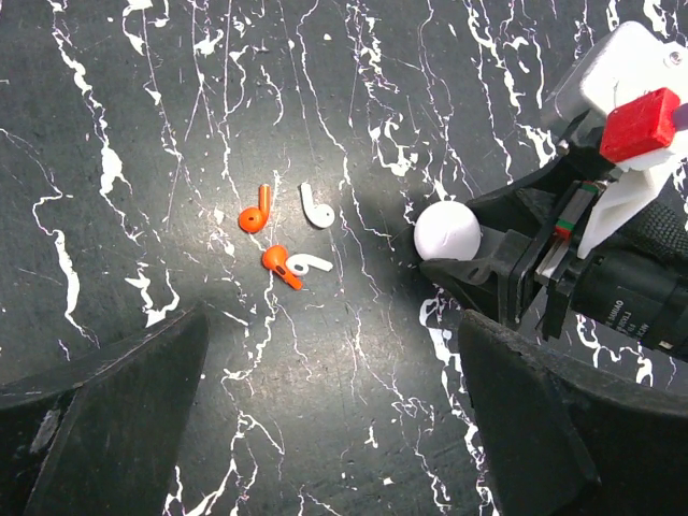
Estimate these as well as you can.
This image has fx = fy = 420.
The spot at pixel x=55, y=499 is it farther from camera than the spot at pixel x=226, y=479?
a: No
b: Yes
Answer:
a
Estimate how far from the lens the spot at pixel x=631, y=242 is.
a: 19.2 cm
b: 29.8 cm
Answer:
a
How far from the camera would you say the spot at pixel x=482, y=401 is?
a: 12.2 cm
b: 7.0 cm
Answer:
a
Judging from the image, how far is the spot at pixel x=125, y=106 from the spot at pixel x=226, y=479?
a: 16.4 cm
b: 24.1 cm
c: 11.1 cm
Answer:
b
